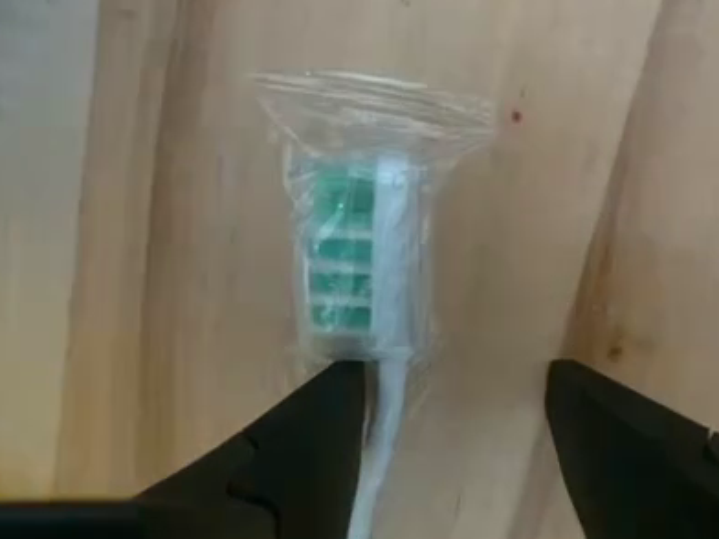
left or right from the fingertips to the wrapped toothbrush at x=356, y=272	left
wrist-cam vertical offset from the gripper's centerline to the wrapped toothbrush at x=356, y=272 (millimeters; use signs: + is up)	23
